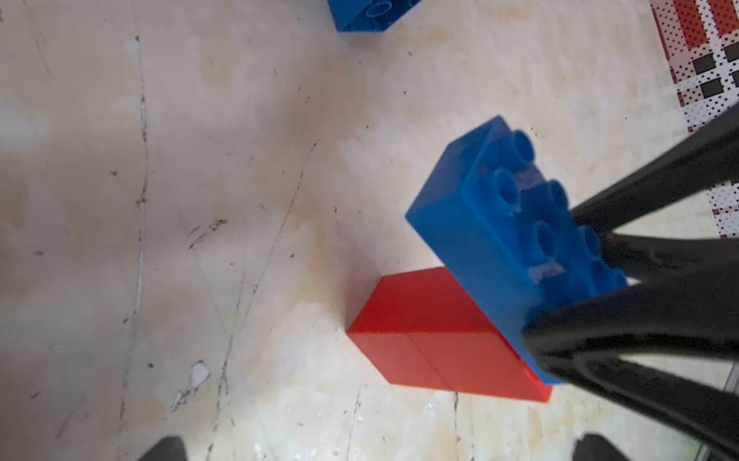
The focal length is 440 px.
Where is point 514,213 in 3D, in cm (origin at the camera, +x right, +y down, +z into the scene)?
(3.5, -0.4, 10.6)

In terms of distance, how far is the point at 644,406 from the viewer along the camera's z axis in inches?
3.87

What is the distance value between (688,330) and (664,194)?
0.045 meters

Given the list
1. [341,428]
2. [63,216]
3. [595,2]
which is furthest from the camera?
[595,2]

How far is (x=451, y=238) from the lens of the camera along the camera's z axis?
0.105 metres

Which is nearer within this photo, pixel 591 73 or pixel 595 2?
pixel 591 73

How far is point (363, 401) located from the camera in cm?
18.6

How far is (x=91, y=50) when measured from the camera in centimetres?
14.3

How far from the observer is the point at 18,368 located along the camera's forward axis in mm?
121

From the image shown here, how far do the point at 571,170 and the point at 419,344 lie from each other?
0.235 m

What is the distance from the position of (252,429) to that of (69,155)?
10.2 cm

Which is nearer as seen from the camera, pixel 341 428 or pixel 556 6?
pixel 341 428

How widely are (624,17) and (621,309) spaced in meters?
0.491

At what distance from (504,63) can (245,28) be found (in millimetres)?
188

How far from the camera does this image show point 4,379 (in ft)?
0.391

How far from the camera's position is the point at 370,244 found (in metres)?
0.200

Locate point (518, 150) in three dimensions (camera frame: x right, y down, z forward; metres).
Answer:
(0.038, -0.019, 0.112)

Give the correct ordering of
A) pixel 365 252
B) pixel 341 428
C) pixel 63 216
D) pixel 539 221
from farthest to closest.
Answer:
pixel 365 252
pixel 341 428
pixel 63 216
pixel 539 221

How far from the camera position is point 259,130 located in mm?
175

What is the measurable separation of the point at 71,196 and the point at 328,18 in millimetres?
132

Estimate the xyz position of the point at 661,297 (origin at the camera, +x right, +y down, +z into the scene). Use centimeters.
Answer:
(5.4, 1.1, 8.1)

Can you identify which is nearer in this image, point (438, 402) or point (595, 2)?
point (438, 402)

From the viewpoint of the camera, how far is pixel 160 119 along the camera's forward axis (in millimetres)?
153
